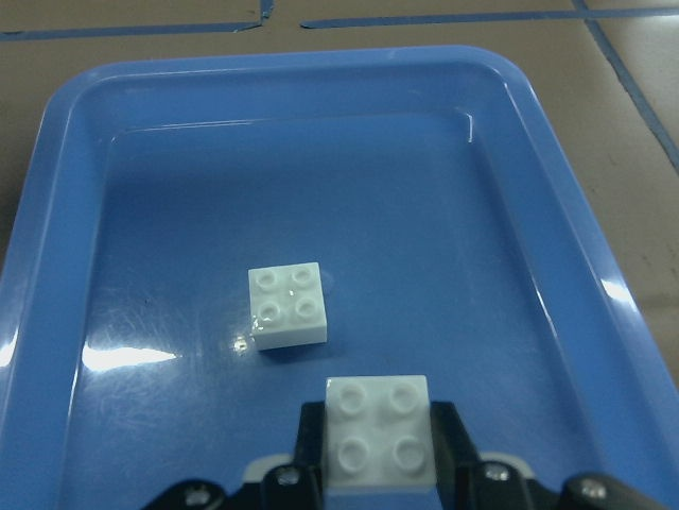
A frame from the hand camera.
Which lies at a shorter distance from the camera: the surface at (x=348, y=400) or the surface at (x=403, y=335)? -> The surface at (x=348, y=400)
Tell which is farther away: the surface at (x=161, y=258) or the surface at (x=284, y=310). -> The surface at (x=161, y=258)
Using depth, how far is the surface at (x=161, y=258) from the surface at (x=24, y=411)? -> About 9 cm
I want to know how far the surface at (x=265, y=359) is from the surface at (x=284, y=310). -> About 3 cm
Give me the range from the camera to the surface at (x=559, y=468). -> About 20 cm
Find out if the surface at (x=265, y=359) is farther than 9 cm from the camera
(yes/no) -> Yes
